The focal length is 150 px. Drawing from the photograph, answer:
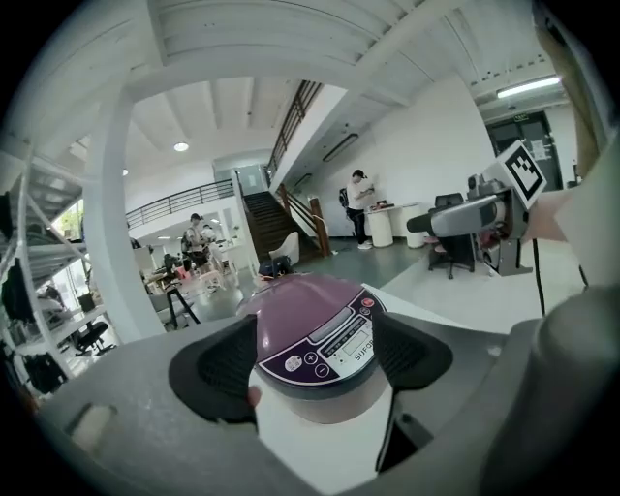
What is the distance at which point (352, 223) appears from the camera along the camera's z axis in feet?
13.268

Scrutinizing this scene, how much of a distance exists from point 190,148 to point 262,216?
14.289ft

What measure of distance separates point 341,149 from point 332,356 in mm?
3527

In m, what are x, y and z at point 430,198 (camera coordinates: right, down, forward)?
(1.989, -0.763, 2.006)

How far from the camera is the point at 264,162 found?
20.268 ft

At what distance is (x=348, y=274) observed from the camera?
6.619 ft

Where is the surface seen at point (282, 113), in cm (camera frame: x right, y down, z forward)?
(-120.9, -520.8, 465.0)

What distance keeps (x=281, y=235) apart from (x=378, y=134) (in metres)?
3.302

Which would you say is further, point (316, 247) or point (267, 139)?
point (267, 139)

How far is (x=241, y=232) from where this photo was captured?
8.992 feet

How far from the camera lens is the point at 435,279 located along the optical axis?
5.172 ft

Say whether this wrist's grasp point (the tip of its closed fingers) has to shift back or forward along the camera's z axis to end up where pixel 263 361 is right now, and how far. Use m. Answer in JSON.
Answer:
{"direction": "forward", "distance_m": 0.041}

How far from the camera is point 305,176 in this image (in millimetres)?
4433

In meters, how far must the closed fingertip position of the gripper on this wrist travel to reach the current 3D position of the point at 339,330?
0.100

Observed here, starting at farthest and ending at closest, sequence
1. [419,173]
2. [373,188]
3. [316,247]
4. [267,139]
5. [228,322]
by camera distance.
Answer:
[267,139] → [316,247] → [373,188] → [419,173] → [228,322]

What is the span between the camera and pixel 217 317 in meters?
1.708

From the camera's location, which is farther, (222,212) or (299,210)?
(222,212)

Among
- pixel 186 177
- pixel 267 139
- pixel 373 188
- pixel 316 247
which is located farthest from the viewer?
pixel 267 139

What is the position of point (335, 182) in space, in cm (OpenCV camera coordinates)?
(67.9, -178.3, 406.5)

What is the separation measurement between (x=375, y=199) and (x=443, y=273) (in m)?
2.082

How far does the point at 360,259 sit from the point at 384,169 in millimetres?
1898

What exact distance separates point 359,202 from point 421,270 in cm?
167.6

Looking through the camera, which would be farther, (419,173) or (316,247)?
(316,247)

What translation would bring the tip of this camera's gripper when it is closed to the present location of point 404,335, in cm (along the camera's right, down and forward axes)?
(4.2, -0.3, -4.7)

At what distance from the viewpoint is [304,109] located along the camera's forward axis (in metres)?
2.331

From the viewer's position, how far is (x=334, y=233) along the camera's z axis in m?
5.041

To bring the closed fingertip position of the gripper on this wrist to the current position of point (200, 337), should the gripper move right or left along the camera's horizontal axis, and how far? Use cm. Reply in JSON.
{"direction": "left", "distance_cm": 5.8}
